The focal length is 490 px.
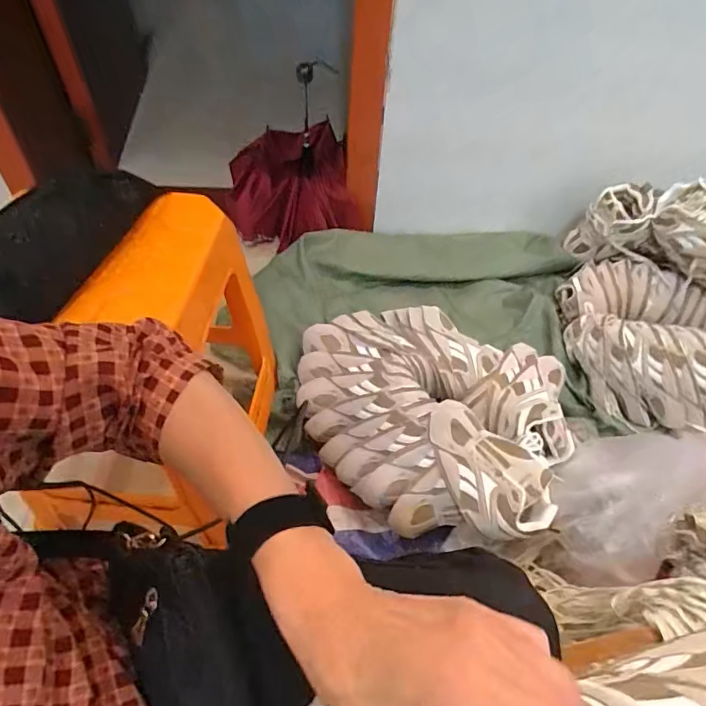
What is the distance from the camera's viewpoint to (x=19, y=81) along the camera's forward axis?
0.478 m

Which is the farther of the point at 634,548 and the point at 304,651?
the point at 634,548

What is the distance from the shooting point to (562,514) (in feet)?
2.655

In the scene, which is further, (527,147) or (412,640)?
(527,147)

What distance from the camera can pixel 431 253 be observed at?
1284mm

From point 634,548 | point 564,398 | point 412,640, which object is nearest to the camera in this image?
point 412,640

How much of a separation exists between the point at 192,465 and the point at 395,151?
112.2cm

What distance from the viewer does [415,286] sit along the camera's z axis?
1.247 meters

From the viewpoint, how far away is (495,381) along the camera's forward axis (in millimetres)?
877

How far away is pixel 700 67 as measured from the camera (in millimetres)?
1107

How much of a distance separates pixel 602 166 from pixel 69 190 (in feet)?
4.166

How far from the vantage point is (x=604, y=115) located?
3.875 ft

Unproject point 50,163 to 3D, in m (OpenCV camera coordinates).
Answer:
(-0.347, -0.217, 0.558)

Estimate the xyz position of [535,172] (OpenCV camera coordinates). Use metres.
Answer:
(0.517, -0.512, 1.382)

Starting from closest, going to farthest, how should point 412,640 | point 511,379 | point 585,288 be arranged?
point 412,640 < point 511,379 < point 585,288

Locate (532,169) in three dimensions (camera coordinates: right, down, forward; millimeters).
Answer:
(506, -518, 1371)

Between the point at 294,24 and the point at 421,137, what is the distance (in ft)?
1.990

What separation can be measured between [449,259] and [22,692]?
1.179 m

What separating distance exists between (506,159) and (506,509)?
956 mm

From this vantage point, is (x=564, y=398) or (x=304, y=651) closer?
(x=304, y=651)

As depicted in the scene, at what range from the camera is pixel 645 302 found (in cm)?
108.7

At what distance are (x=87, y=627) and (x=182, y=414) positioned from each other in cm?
16.2

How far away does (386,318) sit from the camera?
104.9 cm
